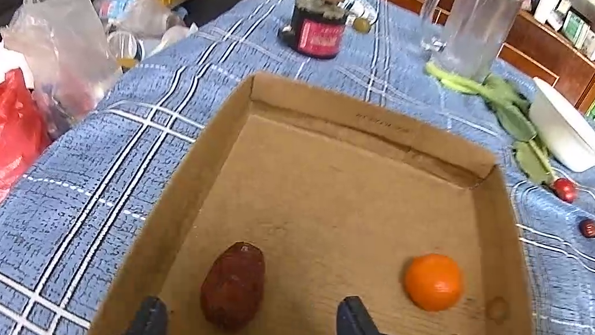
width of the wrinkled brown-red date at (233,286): 3 centimetres
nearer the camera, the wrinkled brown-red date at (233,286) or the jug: The wrinkled brown-red date
